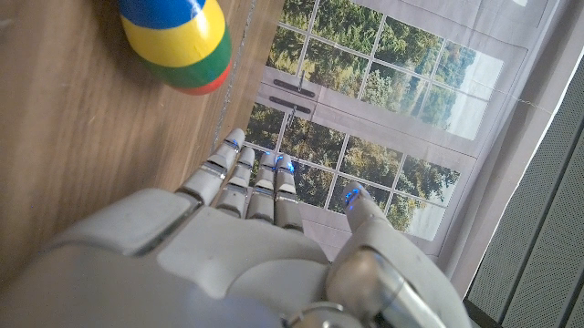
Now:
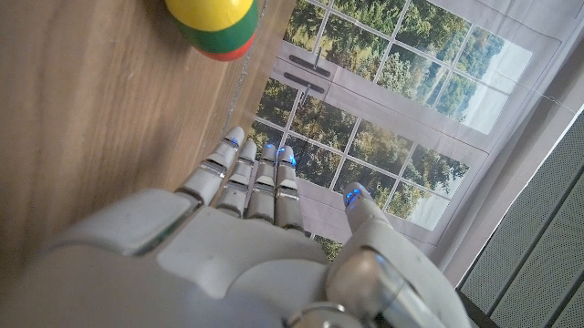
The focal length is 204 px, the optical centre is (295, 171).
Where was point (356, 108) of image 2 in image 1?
[343, 125]
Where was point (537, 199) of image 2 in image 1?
[528, 198]
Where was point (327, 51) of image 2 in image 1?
[310, 73]
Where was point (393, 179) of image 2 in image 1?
[387, 192]
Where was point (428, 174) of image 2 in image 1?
[421, 184]
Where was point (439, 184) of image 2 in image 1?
[433, 193]
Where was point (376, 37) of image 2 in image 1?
[356, 57]
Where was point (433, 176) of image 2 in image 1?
[426, 185]
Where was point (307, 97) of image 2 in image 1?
[295, 119]
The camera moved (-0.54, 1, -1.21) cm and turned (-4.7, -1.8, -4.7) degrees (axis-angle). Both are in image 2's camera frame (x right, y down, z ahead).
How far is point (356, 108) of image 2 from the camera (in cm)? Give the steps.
Match in image 1: (343, 125)
Lens distortion: small
Without the rotation = (343, 125) rotated by (4.7, 1.8, 4.7) degrees = (355, 111)
Shift in y = 111 - 108 = 3 px, too small to triangulate
Depth by eye ~ 61.0 cm
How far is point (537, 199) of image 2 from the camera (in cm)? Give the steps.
Match in image 1: (528, 198)
Lens distortion: small
Without the rotation = (528, 198) rotated by (4.7, 1.8, 4.7) degrees = (538, 202)
Shift in y = 202 - 199 = 3 px, too small to triangulate
Depth by eye ~ 106.9 cm
